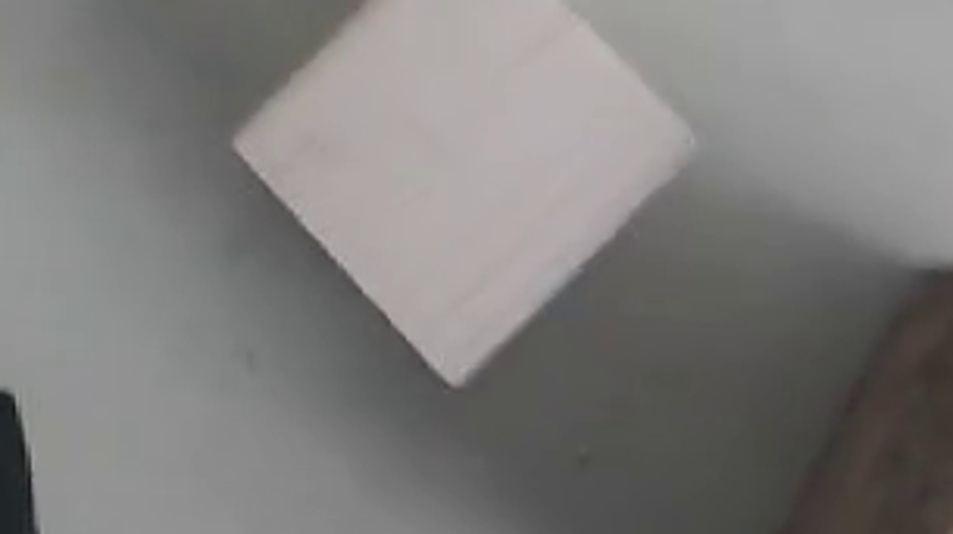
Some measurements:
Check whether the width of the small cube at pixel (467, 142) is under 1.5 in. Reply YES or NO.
NO

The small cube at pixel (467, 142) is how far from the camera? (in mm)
About 224 mm.

